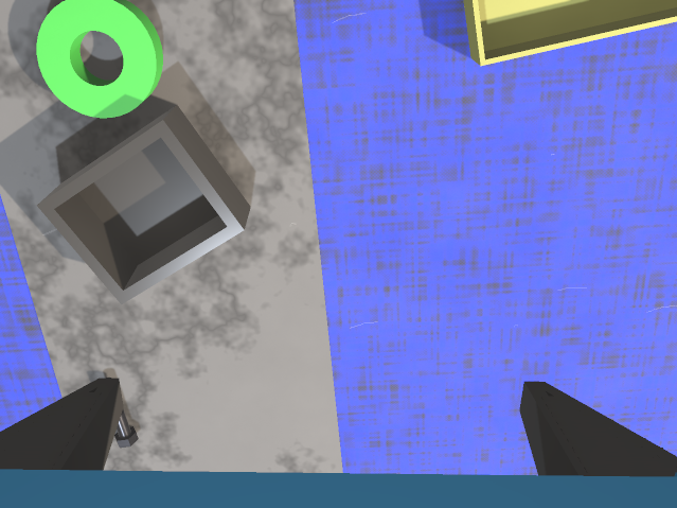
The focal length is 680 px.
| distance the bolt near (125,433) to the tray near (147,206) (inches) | 7 |
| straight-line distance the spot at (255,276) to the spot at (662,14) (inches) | 12 |
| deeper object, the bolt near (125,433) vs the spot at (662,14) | bolt near (125,433) |
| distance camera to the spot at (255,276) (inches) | 19 |
